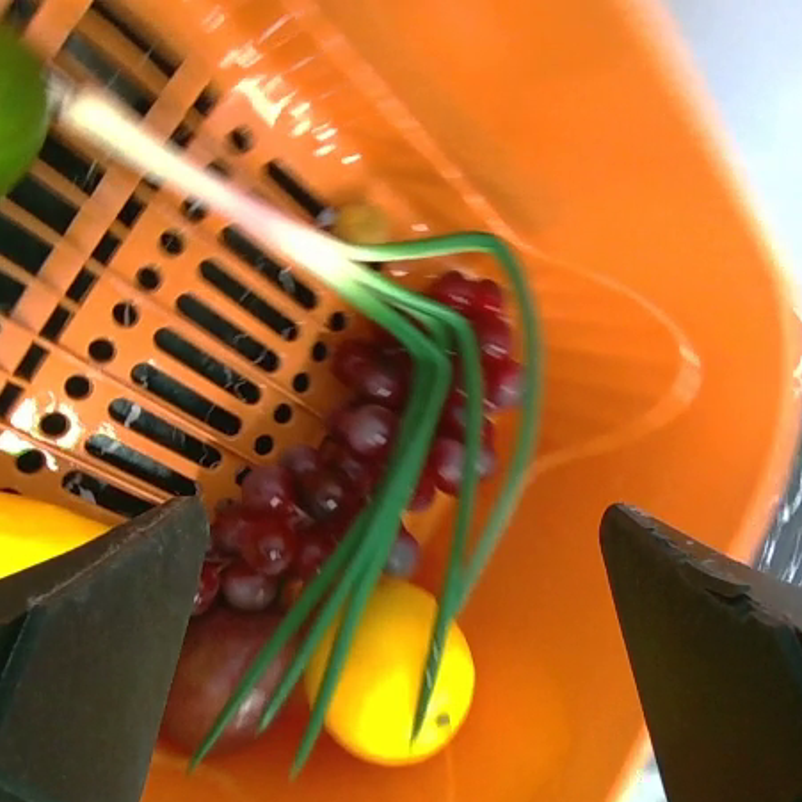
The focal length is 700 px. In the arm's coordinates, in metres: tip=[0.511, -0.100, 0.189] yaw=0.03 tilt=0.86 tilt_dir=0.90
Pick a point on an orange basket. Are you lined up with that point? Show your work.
Orange basket: pixel (641, 233)
Going straight down, the gripper lands at: (164, 399)
Gap right in the image ~ 0.140 m
Gap up in the image ~ 0.066 m
Image right, in the arm's axes = (cos(yaw), sin(yaw)) = (cos(0.03), sin(0.03)) = (1.000, 0.030)
Image up, in the arm's axes = (-sin(yaw), cos(yaw)) = (-0.030, 1.000)
Move = gap right * image right + gap up * image up = 0.140 * (1.000, 0.030) + 0.066 * (-0.030, 1.000) = (0.138, 0.070) m
Target = tip + move = (0.511, -0.100) + (0.138, 0.070) = (0.649, -0.030) m
Distance to move = sqrt(0.138**2 + 0.070**2) = 0.155 m
Lined up (within 0.02 m)? 0.155 >= 0.02, so no
